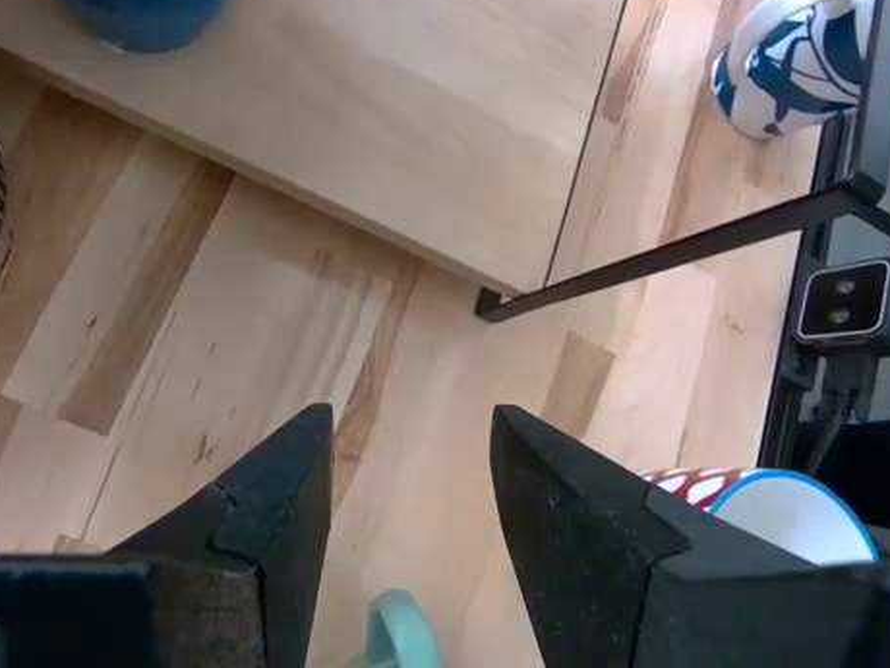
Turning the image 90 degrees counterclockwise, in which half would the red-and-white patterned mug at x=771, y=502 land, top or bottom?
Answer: Top.
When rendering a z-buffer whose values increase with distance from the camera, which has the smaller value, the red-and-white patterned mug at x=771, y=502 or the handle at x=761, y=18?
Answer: The red-and-white patterned mug.
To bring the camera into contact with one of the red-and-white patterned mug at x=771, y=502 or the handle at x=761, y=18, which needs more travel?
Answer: The handle.
